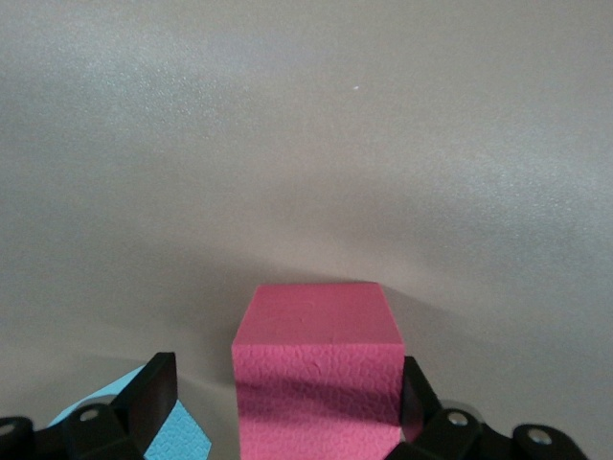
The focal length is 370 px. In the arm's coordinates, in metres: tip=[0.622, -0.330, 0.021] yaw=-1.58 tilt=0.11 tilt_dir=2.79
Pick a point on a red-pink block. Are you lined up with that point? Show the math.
Red-pink block: pixel (318, 368)
Where the gripper would land: (286, 374)
Offset right in the picture ≈ 0.015 m
Offset up in the picture ≈ 0.022 m
Picture right, in the arm's axes = (cos(yaw), sin(yaw)) = (cos(-1.58), sin(-1.58)) = (-0.009, -1.000)
Picture up, in the arm's axes = (-sin(yaw), cos(yaw)) = (1.000, -0.009)
Move = offset right × picture right + offset up × picture up = 0.015 × (-0.009, -1.000) + 0.022 × (1.000, -0.009) = (0.022, -0.015) m
Goal = tip + move = (0.622, -0.330) + (0.022, -0.015) = (0.644, -0.345) m
Length of the move = √(0.022² + (-0.015)²) = 0.027 m
Lined up (within 0.02 m)? 0.027 ≥ 0.02, so no
